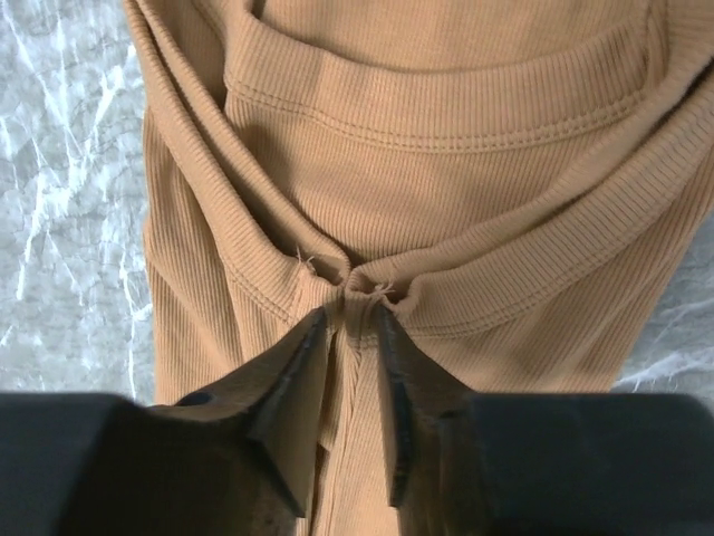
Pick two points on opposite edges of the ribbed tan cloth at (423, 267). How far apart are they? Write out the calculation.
Physical span ≈ 18.3 cm
Opposite edges: (148, 267), (674, 267)
Apparent span = 674 - 148 = 526 px
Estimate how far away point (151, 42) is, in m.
0.144
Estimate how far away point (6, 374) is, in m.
0.273
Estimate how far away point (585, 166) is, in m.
0.122
